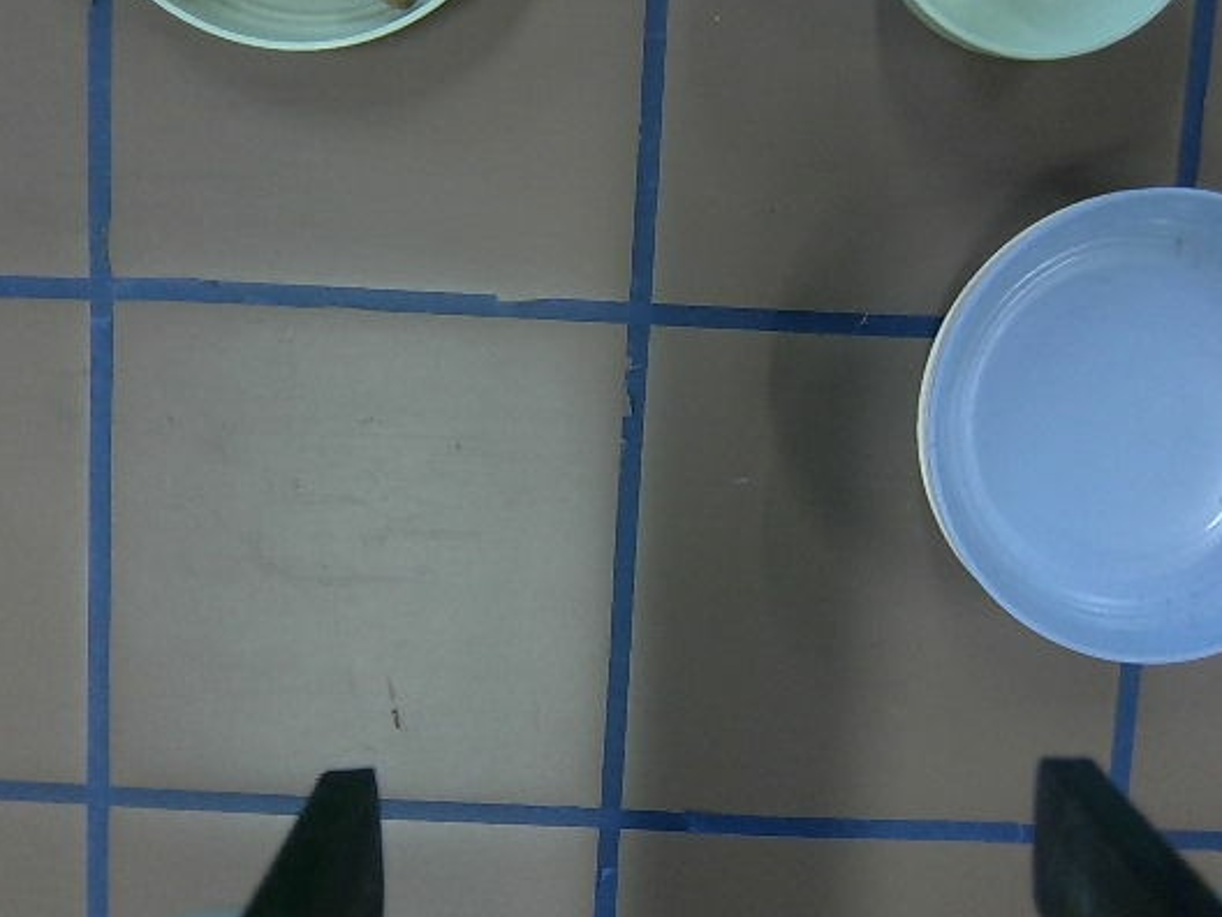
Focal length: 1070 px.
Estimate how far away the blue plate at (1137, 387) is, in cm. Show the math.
True span ≈ 20.4 cm
Opposite edges: (1135, 191), (1135, 661)
Span in the image = 661 - 191 = 470 px
Depth = focal length * true span / span in the image = 1070 * 20.4 / 470 = 46.4 cm
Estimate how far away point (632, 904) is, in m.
0.52
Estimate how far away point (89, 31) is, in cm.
47.4
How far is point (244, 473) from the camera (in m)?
0.49
